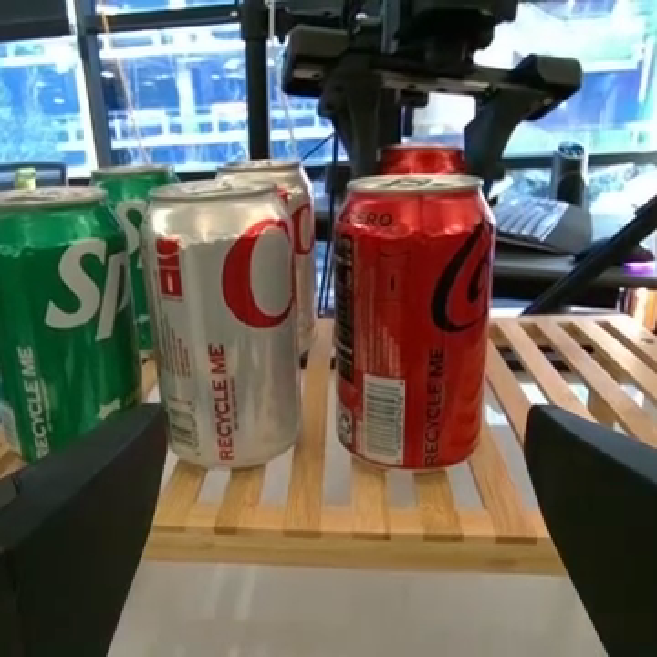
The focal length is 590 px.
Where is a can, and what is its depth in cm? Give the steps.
Pixel: (229, 320)
Edges: (212, 184), (237, 467)
Size in pixels = sqrt((237 - 212)**2 + (467 - 184)**2) = 284 px
Actual size ~ 12.2 cm
Depth = focal length * actual size / size in pixels = 590 * 12.2 / 284 = 25.3 cm
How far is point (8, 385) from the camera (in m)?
0.253
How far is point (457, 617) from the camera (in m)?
0.388
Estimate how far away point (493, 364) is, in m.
0.382
